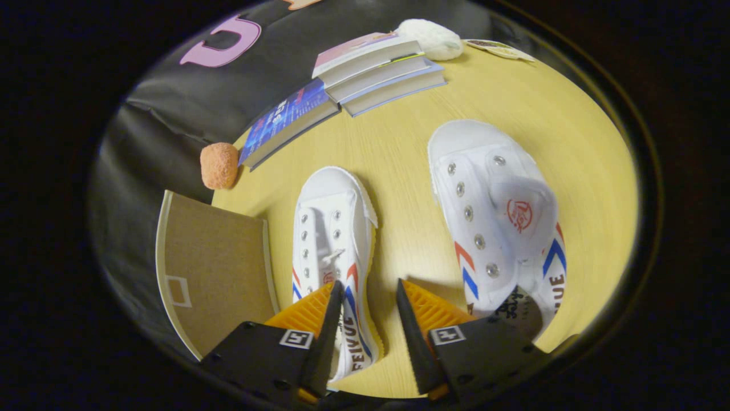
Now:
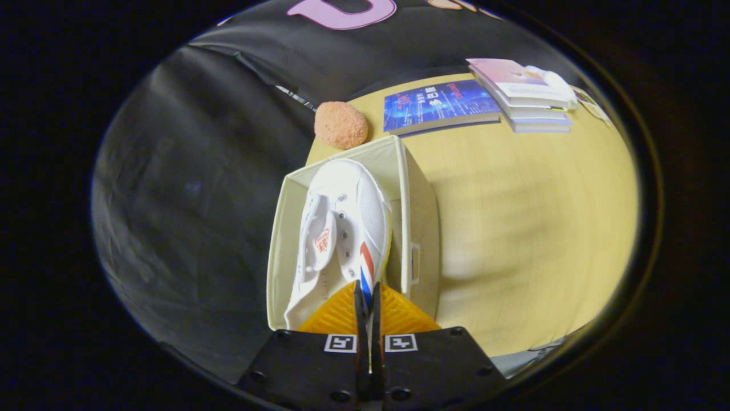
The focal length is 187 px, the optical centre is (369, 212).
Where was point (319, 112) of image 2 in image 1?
[201, 158]
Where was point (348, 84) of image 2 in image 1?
[240, 117]
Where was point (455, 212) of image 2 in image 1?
[282, 241]
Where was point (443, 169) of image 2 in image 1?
[275, 193]
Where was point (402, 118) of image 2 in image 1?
[250, 147]
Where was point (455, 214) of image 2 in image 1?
[282, 243]
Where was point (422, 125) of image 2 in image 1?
[262, 150]
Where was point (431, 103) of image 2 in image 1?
[274, 120]
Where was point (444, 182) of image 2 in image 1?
[274, 207]
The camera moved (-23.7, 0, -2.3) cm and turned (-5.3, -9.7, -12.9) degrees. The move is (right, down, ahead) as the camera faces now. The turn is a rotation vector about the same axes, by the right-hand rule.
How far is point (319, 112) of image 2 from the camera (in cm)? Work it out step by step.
Same point in image 1: (201, 158)
Lens distortion: too large to triangulate
Depth ≈ 43.2 cm
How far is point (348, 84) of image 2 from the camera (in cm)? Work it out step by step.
Same point in image 1: (240, 117)
Lens distortion: too large to triangulate
Depth ≈ 57.7 cm
